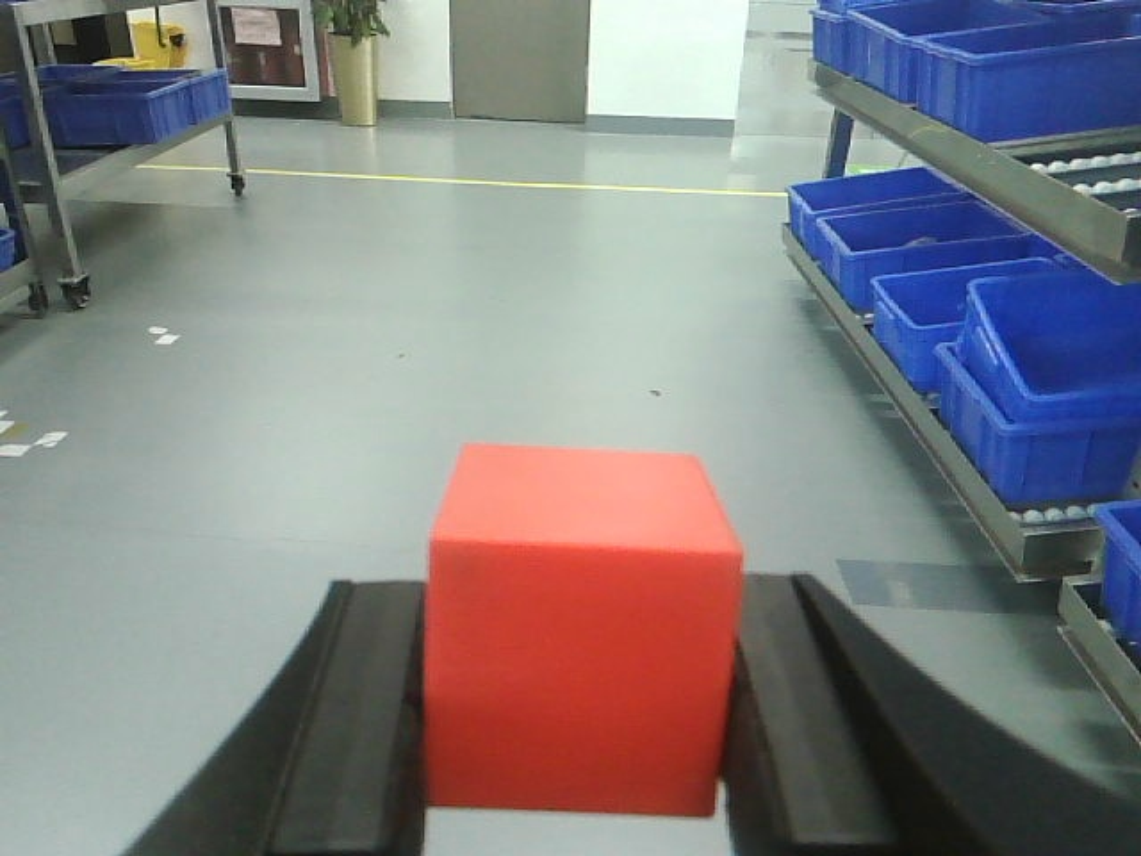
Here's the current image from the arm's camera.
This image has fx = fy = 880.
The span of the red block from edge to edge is 3.7 cm.
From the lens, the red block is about 10.1 cm away.
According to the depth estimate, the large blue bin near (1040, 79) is 161.9 cm from the camera.
